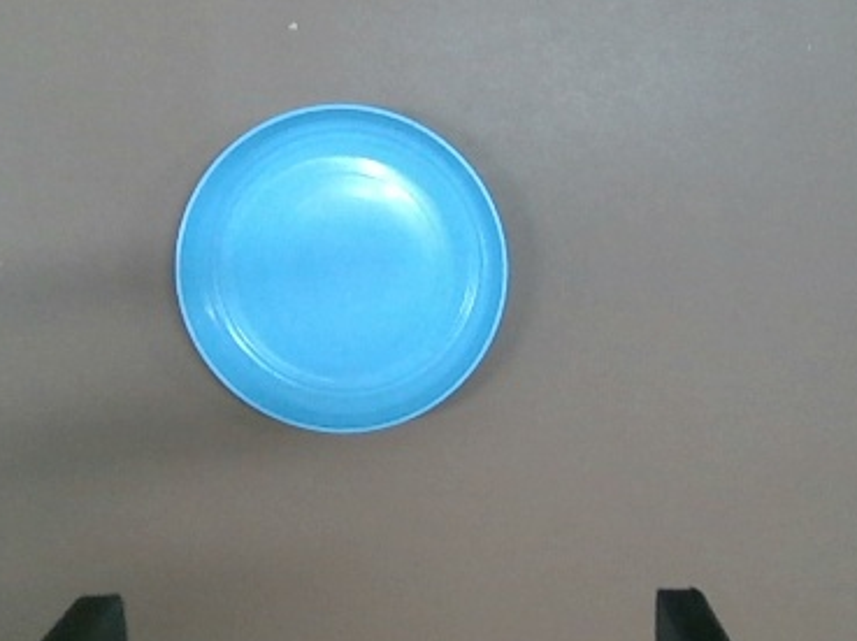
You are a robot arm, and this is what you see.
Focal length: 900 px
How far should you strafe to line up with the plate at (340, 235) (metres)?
left: 0.053 metres
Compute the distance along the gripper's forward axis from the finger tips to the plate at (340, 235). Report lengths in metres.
0.392 metres
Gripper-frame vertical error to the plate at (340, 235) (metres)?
up: 0.042 metres
